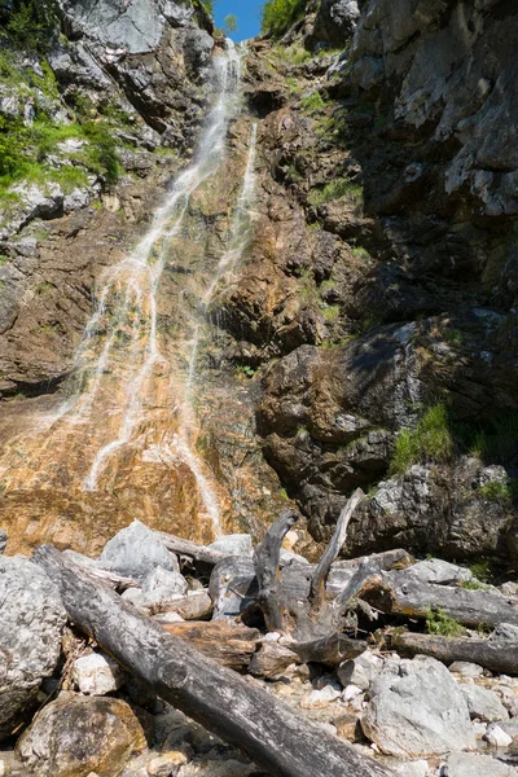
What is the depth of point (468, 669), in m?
3.609
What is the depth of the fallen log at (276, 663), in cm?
347.1
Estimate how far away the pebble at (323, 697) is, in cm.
328.1
